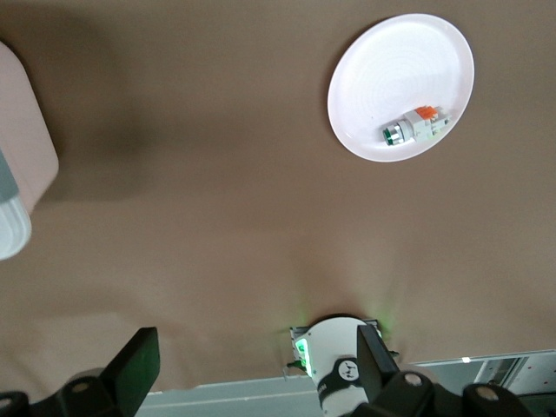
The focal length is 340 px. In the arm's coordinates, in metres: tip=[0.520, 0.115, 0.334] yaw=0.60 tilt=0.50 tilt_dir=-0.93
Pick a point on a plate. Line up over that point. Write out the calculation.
Plate: pixel (410, 62)
Where the gripper would land: (262, 107)
Gap right in the image: about 0.186 m
Gap up in the image: about 0.054 m
Image right, in the arm's axes = (cos(yaw), sin(yaw)) = (cos(0.60), sin(0.60)) = (0.825, 0.565)
Image up, in the arm's axes = (-sin(yaw), cos(yaw)) = (-0.565, 0.825)
Move = gap right * image right + gap up * image up = 0.186 * (0.825, 0.565) + 0.054 * (-0.565, 0.825) = (0.123, 0.150) m
Goal = tip + move = (0.520, 0.115) + (0.123, 0.150) = (0.643, 0.265) m
Length of the move = sqrt(0.123^2 + 0.150^2) = 0.194 m
Lined up to begin with (within 0.02 m)? 0.194 >= 0.02, so no
